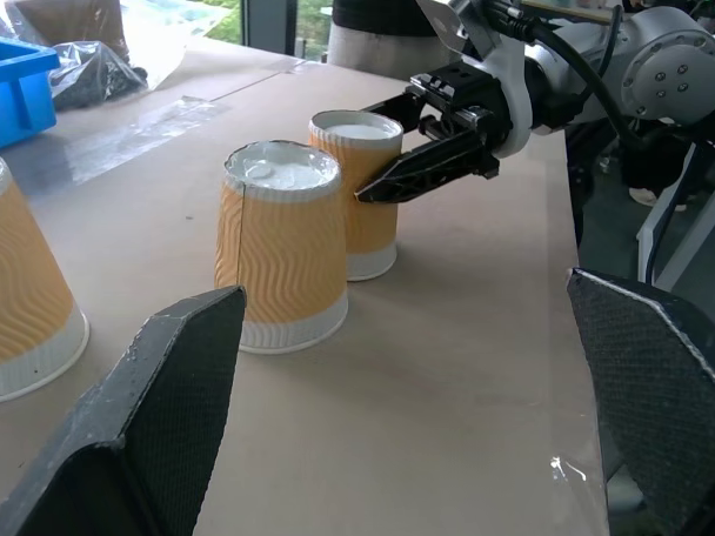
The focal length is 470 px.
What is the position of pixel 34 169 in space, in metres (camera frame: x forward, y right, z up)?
(0.370, -0.257, 0.078)

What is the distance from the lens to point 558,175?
18.51 inches

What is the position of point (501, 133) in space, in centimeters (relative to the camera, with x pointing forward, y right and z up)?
(26.6, 8.3, 7.8)

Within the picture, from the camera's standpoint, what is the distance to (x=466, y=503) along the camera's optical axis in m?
0.182

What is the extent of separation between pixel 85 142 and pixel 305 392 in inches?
13.58

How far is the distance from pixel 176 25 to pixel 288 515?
60.8cm

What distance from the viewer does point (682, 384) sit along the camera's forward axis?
65 millimetres

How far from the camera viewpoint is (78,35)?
481mm

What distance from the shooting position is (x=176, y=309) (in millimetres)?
79

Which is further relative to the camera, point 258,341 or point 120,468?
point 258,341

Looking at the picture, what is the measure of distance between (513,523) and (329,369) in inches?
4.08

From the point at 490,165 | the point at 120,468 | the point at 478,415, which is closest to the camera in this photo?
the point at 120,468

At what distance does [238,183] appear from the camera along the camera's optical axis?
0.686 ft

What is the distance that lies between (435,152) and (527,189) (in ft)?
0.692

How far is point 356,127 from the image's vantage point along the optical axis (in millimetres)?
273

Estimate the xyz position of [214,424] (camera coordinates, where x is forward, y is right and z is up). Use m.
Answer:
(0.082, -0.025, -0.028)

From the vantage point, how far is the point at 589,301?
3.65 inches

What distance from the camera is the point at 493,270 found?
31.8 centimetres

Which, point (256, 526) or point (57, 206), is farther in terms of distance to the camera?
point (57, 206)

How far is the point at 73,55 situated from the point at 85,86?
0.101 feet

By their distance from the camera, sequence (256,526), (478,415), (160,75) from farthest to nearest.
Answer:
(160,75), (478,415), (256,526)

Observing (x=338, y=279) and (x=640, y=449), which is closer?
(x=640, y=449)

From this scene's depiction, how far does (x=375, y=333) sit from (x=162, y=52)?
498 mm
